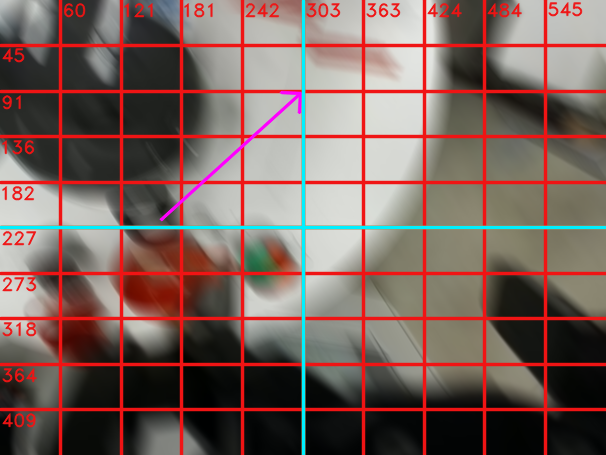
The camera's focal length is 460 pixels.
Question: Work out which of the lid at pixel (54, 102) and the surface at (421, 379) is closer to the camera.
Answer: the lid at pixel (54, 102)

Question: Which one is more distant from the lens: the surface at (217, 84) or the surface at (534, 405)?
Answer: the surface at (217, 84)

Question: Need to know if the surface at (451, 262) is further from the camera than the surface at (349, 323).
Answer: yes

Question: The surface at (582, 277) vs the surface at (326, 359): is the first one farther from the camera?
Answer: yes

